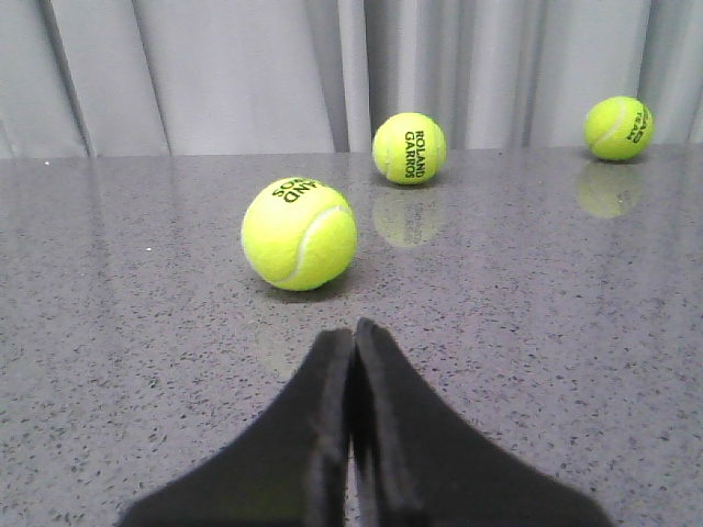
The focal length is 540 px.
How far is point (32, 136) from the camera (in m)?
0.644
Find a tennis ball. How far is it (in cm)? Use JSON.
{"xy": [299, 225], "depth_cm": 29.5}
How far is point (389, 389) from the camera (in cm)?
8.9
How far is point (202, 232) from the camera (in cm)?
42.7
